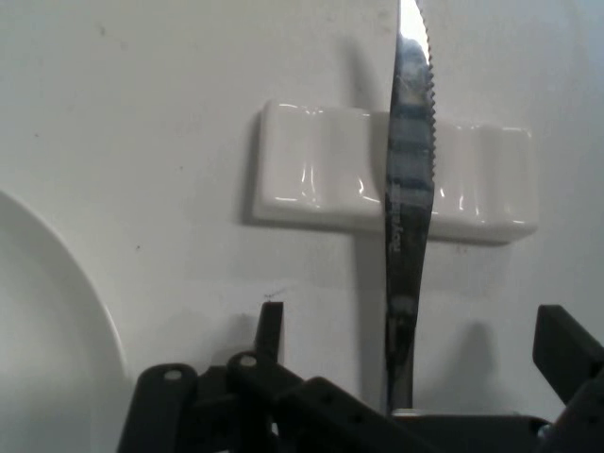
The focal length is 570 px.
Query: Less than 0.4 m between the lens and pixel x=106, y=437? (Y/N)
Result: Y
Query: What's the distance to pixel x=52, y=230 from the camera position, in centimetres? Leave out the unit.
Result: 18.2
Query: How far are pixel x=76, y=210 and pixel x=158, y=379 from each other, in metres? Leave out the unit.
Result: 0.108
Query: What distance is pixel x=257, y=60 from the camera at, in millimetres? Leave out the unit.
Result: 225
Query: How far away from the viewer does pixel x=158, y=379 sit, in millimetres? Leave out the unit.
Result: 120
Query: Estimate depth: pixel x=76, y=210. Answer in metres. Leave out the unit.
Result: 0.207
